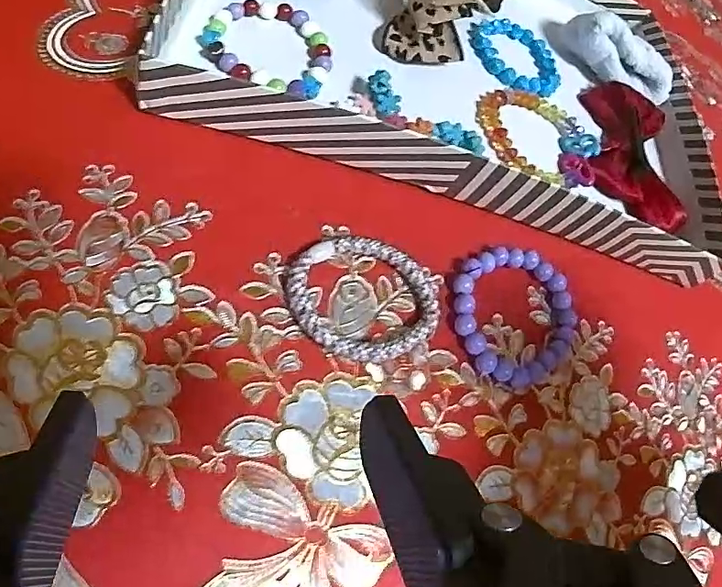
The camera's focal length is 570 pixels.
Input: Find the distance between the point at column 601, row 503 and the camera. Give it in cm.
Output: Its depth is about 23.7 centimetres.
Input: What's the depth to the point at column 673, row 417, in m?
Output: Roughly 0.272 metres from the viewpoint.
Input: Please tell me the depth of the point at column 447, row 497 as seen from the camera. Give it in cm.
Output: The depth is 9.1 centimetres.
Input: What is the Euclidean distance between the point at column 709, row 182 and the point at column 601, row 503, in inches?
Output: 8.2 inches or so.
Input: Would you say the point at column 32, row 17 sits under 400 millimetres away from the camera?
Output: Yes.
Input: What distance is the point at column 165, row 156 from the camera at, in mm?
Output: Somewhere near 228 millimetres.
